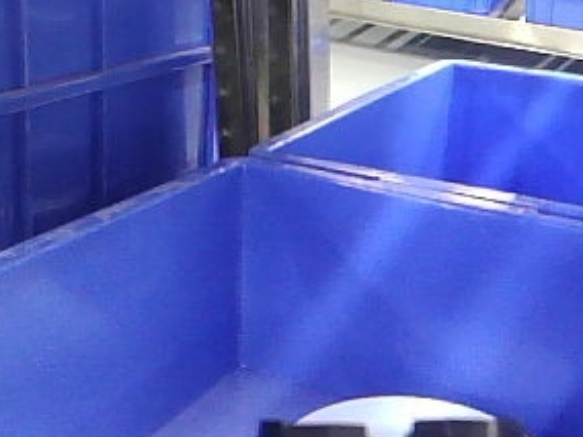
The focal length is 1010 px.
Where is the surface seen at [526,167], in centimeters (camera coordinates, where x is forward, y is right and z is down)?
(107.5, 25.2, -5.5)

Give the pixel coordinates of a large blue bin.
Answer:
(35,431)

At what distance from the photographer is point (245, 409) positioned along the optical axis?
0.727 m

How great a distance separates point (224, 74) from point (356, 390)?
372 millimetres

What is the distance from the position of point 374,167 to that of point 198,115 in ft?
0.705

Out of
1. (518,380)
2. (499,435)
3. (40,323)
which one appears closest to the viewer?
(499,435)

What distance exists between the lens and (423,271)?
68.4cm

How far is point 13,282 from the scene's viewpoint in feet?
1.805

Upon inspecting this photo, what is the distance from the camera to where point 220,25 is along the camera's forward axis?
963 mm

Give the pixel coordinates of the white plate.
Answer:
(405, 407)

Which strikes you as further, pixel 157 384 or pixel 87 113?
pixel 87 113

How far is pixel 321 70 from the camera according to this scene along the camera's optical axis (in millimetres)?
992

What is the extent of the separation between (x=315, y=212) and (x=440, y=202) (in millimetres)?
96

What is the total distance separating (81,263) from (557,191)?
0.627 metres

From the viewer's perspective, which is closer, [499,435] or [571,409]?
[499,435]

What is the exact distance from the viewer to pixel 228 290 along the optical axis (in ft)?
2.463

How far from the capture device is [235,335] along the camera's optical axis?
770mm

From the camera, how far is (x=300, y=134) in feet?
2.606

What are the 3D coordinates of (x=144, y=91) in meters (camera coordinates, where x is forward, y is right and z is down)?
(0.983, -0.138, -0.121)
